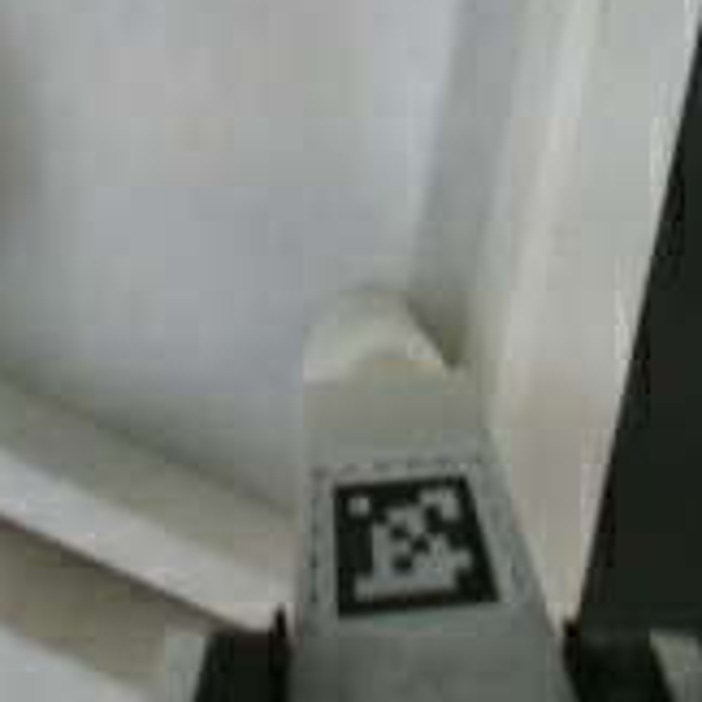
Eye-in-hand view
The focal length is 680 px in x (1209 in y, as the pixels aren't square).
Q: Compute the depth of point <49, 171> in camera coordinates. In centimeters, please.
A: Roughly 14.8 cm
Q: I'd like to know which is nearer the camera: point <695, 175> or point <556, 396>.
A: Point <556, 396>
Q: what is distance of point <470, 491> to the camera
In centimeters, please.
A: Roughly 8.7 cm
